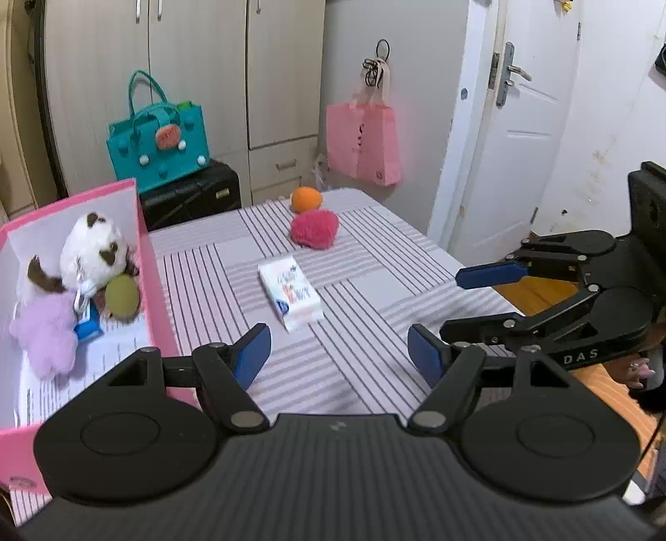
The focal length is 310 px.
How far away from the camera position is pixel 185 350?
0.26 metres

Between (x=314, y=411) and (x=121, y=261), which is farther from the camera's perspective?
(x=121, y=261)

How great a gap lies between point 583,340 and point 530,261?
0.10m

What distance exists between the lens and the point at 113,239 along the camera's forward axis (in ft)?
0.84

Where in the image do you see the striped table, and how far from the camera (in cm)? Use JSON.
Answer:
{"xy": [375, 258], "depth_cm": 39.9}

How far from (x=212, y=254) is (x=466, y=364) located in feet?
1.17

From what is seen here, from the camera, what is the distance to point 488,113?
816mm

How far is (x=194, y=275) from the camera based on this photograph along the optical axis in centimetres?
34.5

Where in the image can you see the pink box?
(146, 266)

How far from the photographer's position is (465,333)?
18.2 cm

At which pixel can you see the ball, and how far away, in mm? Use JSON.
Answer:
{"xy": [306, 199], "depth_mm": 460}

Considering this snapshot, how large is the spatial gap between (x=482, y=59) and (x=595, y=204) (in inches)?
42.89

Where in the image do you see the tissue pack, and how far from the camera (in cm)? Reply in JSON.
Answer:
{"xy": [291, 294], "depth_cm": 30.5}

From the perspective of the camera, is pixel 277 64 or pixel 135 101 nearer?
pixel 135 101

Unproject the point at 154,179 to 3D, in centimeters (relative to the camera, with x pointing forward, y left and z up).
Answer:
(77.8, 53.1, 22.5)

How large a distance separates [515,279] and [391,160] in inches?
32.95

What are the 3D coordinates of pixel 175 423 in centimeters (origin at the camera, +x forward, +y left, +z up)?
(5.3, 3.4, -3.6)

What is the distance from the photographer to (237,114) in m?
1.02

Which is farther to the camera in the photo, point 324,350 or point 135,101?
point 135,101

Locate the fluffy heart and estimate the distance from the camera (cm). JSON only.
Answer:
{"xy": [314, 229], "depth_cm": 39.2}

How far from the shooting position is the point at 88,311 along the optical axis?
0.25 meters

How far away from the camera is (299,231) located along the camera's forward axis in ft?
1.30
